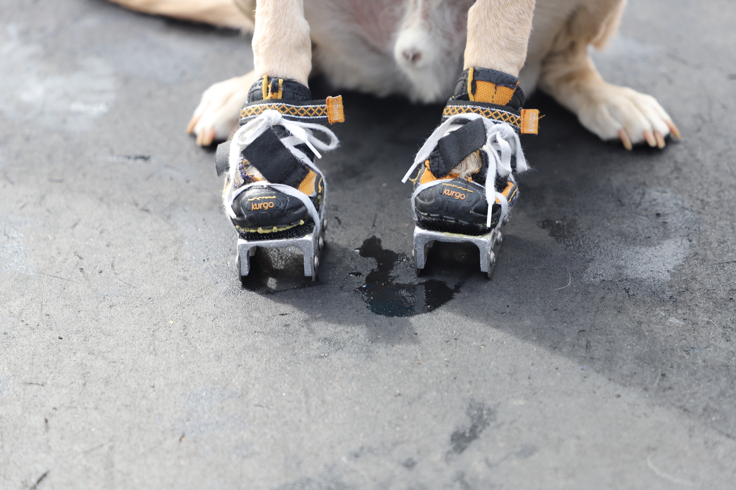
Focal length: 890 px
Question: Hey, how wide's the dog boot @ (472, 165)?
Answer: 7.6cm

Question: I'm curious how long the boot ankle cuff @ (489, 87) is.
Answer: 5.2cm

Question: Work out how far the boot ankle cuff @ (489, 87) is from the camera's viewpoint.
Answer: 68.3cm

